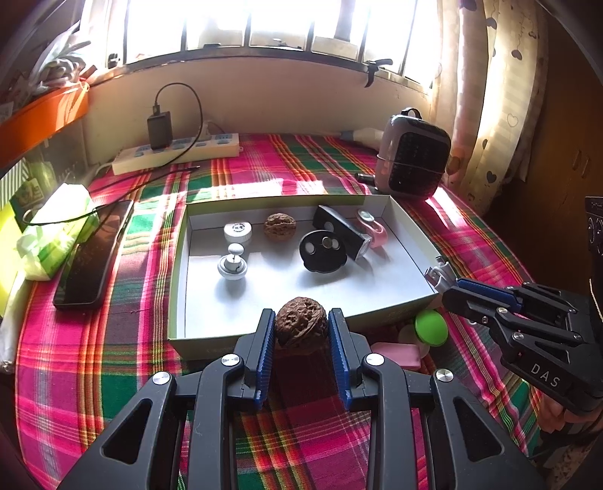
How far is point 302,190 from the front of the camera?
323 mm

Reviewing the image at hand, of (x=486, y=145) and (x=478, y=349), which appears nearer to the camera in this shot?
(x=478, y=349)

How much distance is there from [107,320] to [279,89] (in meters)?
0.534

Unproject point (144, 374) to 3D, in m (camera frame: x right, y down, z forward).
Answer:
(-0.117, 0.088, 0.127)

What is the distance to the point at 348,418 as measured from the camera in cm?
13.0

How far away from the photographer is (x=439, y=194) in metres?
0.410

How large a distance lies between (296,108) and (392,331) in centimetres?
51.6

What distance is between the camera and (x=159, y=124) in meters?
0.310

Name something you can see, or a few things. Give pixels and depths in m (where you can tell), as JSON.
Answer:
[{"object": "window", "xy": [263, 22]}, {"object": "box", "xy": [407, 241], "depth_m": 0.253}]

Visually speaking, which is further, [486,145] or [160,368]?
[486,145]

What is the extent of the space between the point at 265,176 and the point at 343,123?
1.111 ft

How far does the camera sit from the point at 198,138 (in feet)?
1.215

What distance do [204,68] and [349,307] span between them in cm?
52.5

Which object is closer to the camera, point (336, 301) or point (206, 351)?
point (206, 351)

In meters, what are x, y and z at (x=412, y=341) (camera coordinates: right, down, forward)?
(0.092, 0.071, 0.167)

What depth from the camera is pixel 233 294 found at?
18.8 cm

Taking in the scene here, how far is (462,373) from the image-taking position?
155 millimetres

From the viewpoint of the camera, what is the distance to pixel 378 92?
1.575 feet
